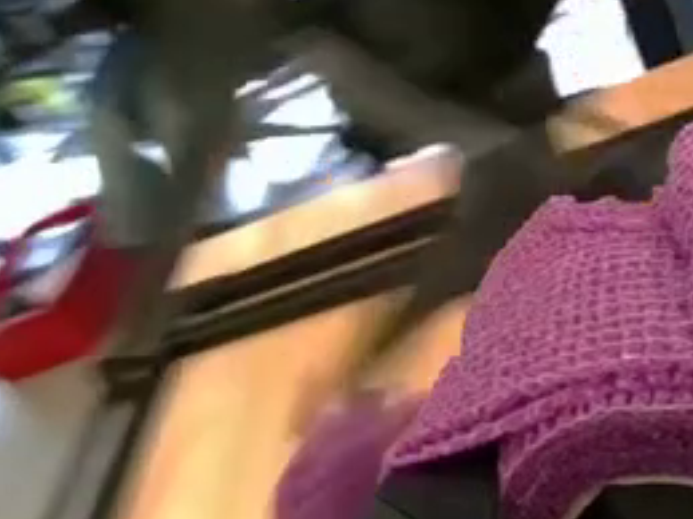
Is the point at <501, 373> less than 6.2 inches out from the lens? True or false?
true
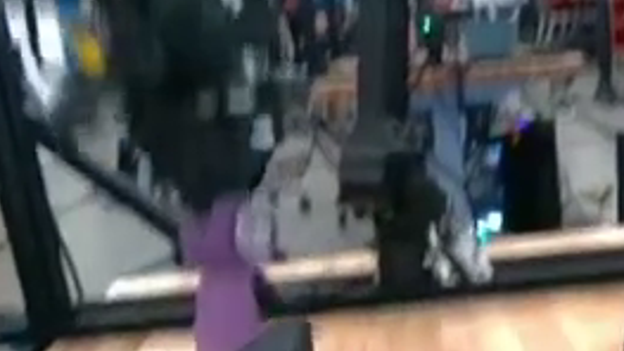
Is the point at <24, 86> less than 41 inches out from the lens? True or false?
true
